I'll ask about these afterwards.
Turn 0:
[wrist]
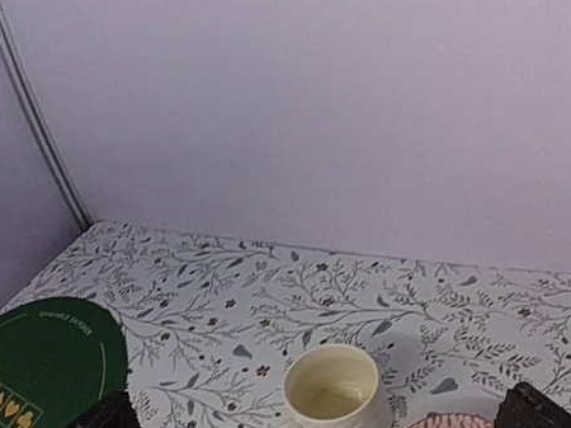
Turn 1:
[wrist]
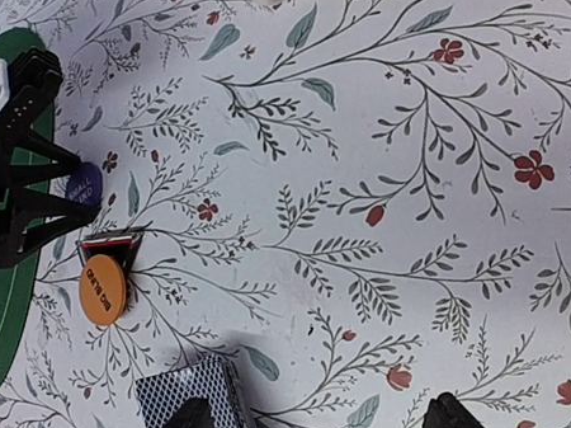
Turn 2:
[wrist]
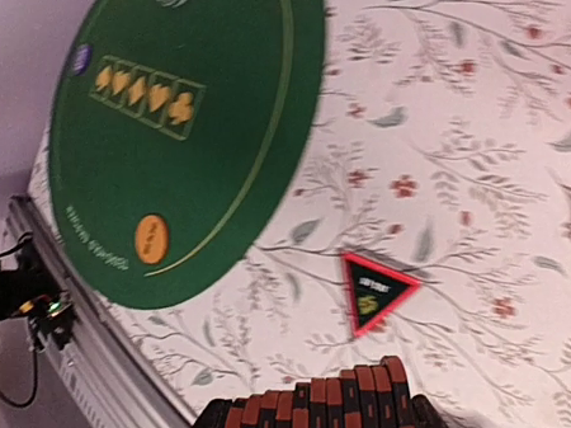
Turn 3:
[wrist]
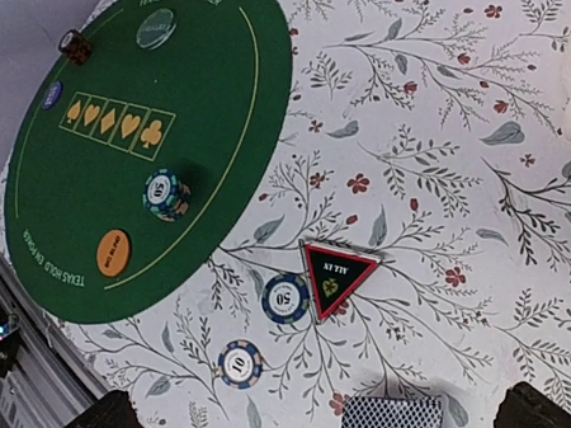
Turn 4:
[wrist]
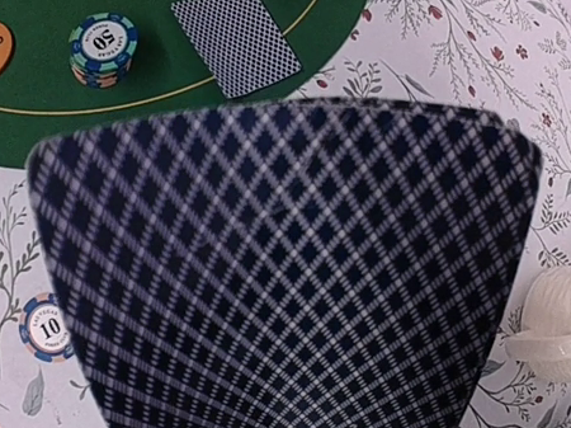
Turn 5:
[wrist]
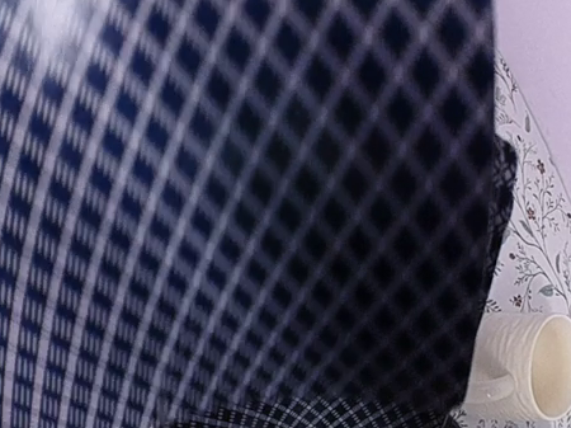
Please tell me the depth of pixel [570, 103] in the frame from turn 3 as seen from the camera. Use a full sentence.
Pixel [570, 103] in the frame from turn 3 sits 22.3 cm from the camera.
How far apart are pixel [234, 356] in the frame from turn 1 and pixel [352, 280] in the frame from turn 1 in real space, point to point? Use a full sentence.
Between pixel [234, 356] in the frame from turn 1 and pixel [352, 280] in the frame from turn 1, the distance is 8.1 cm.
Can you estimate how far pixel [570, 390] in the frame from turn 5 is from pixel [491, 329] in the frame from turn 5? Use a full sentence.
The direct distance between pixel [491, 329] in the frame from turn 5 and pixel [570, 390] in the frame from turn 5 works out to 9.6 cm.
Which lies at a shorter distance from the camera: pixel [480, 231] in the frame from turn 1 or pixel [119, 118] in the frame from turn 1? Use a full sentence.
Of pixel [480, 231] in the frame from turn 1 and pixel [119, 118] in the frame from turn 1, nearest the camera position is pixel [480, 231] in the frame from turn 1.
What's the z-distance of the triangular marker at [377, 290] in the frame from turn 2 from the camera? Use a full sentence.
Along the camera's viewing axis, the triangular marker at [377, 290] in the frame from turn 2 is 28.7 cm out.
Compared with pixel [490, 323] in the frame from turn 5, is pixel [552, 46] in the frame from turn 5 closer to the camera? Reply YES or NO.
NO
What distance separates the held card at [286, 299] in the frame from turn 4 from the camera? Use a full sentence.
From the lens, the held card at [286, 299] in the frame from turn 4 is about 5.2 cm away.
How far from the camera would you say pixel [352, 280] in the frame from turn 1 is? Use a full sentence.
Pixel [352, 280] in the frame from turn 1 sits 20.8 cm from the camera.
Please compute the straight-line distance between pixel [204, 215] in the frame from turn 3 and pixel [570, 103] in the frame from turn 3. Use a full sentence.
The direct distance between pixel [204, 215] in the frame from turn 3 and pixel [570, 103] in the frame from turn 3 works out to 30.7 cm.
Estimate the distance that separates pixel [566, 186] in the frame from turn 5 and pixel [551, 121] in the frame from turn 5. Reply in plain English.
Straight-line distance, pixel [566, 186] in the frame from turn 5 to pixel [551, 121] in the frame from turn 5: 8.8 cm.
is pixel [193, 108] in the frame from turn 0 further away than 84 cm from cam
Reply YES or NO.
NO
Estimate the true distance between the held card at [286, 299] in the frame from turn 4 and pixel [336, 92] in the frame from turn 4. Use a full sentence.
The Euclidean distance from the held card at [286, 299] in the frame from turn 4 to pixel [336, 92] in the frame from turn 4 measures 26.5 cm.
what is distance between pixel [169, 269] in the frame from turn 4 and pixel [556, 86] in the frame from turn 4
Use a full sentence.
The straight-line distance between pixel [169, 269] in the frame from turn 4 and pixel [556, 86] in the frame from turn 4 is 45.9 cm.
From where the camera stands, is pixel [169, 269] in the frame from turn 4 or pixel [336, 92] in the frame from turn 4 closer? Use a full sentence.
In the depth comparison of pixel [169, 269] in the frame from turn 4 and pixel [336, 92] in the frame from turn 4, the closer one is pixel [169, 269] in the frame from turn 4.
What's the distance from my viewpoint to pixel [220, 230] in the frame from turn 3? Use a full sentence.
Pixel [220, 230] in the frame from turn 3 is at a depth of 37.7 cm.
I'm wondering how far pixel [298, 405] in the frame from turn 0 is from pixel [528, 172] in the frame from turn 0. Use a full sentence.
Pixel [298, 405] in the frame from turn 0 lies at a distance from pixel [528, 172] in the frame from turn 0 of about 35.9 cm.
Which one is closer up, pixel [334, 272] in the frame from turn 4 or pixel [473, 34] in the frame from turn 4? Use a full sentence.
Of pixel [334, 272] in the frame from turn 4 and pixel [473, 34] in the frame from turn 4, the lower depth value goes to pixel [334, 272] in the frame from turn 4.
